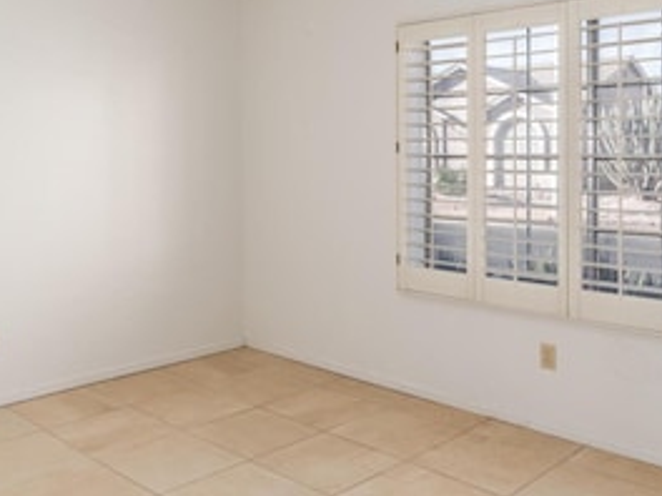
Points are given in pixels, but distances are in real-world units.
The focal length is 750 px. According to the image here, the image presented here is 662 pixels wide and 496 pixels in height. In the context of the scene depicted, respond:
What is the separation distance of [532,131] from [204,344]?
8.12 feet

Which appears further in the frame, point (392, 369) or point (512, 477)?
point (392, 369)

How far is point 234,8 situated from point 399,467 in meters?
2.98

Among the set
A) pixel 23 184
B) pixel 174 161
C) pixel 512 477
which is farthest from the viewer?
pixel 174 161

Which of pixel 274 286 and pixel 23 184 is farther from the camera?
pixel 274 286

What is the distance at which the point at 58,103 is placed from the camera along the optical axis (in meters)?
3.91

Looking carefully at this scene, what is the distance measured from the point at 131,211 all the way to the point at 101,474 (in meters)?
1.65

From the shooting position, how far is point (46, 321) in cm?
403

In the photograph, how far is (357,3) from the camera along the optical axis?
4.10m

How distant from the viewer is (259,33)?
4680 millimetres

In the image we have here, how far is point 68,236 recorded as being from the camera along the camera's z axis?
4.07 m

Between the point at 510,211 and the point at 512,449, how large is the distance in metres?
1.04

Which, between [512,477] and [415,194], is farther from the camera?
[415,194]

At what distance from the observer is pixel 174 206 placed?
4.57 metres

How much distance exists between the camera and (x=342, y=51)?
4217mm

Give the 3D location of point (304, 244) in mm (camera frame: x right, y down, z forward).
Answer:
(-172, -41, 4620)

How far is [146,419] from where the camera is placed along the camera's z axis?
3765mm

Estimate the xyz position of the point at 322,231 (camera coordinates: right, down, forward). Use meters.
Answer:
(-0.06, -0.11, 4.51)

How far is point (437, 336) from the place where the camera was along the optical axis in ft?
13.2

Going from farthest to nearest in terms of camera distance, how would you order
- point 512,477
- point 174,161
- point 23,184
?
1. point 174,161
2. point 23,184
3. point 512,477

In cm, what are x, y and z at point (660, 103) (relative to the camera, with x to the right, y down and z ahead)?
(132, -60, 310)

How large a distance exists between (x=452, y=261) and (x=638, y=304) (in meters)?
0.90

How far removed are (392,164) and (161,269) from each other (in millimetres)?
1547
